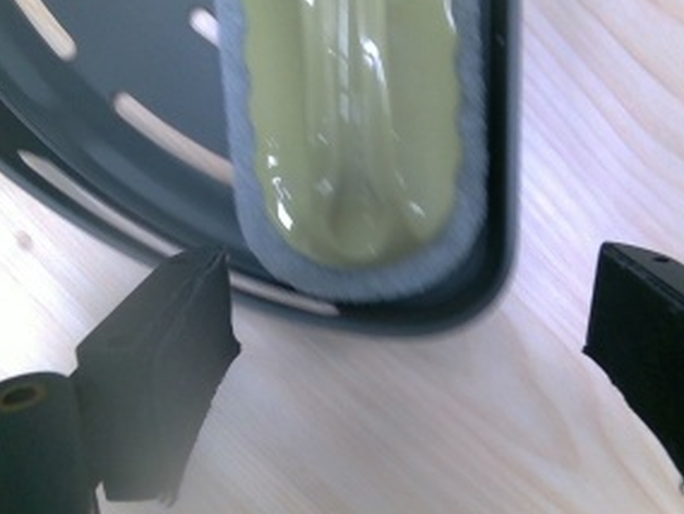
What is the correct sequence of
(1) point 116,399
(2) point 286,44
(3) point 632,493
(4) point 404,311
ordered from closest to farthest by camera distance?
(1) point 116,399 → (2) point 286,44 → (4) point 404,311 → (3) point 632,493

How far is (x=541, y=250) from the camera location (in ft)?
0.610

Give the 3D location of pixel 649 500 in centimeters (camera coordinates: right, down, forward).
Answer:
(11.8, 9.4, 19.6)

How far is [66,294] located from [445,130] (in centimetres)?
15.1

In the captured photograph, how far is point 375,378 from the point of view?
196mm

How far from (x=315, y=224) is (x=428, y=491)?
119 millimetres

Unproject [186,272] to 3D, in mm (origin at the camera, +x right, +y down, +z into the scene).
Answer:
(-26, 3, 87)

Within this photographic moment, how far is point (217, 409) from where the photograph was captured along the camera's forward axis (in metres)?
0.201

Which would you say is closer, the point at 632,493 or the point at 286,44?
the point at 286,44

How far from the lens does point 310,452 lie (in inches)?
7.92

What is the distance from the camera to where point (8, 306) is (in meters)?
0.201

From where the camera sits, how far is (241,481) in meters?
0.205

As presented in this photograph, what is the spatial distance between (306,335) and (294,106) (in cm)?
8.7

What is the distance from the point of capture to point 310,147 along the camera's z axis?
0.143 metres

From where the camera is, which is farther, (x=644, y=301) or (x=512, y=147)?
(x=512, y=147)

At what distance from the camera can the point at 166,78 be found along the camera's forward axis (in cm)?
18.6

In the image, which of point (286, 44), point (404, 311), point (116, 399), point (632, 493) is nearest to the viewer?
point (116, 399)

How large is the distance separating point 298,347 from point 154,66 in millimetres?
113

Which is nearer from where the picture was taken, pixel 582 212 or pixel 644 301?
pixel 644 301

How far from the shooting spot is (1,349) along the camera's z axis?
0.203 m

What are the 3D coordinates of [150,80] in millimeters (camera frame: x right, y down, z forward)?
(-68, -63, 187)

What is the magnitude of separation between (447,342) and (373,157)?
0.273 ft

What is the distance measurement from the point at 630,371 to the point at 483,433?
4.68 inches
